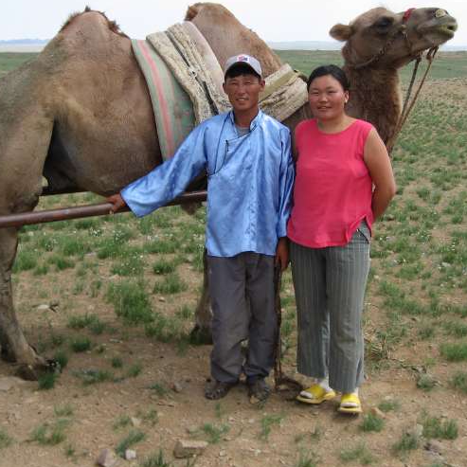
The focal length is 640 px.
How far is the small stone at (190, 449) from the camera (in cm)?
383.8
